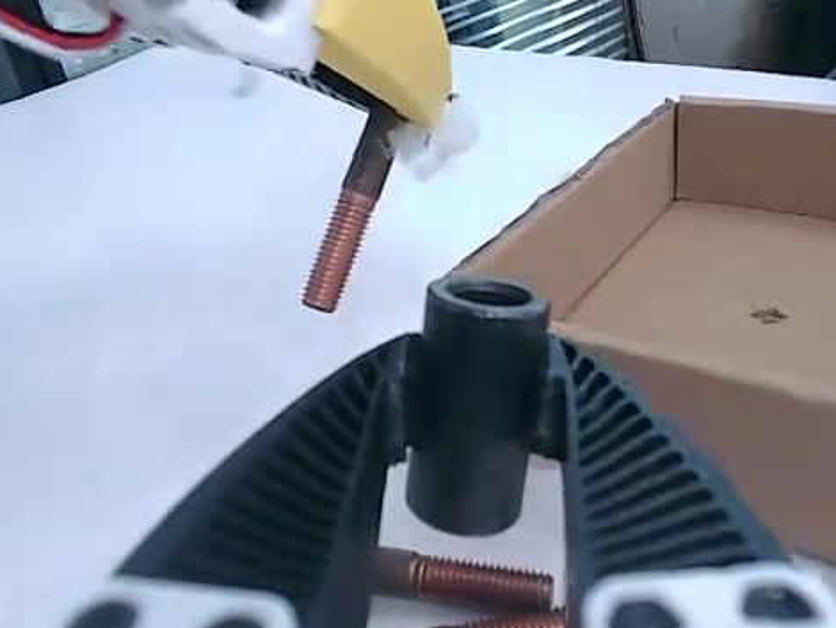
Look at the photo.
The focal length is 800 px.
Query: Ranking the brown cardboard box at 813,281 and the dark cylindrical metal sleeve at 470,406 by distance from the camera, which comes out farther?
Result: brown cardboard box
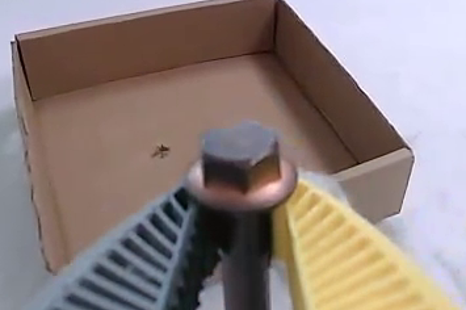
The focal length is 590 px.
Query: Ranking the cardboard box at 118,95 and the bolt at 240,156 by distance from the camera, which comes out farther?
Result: cardboard box
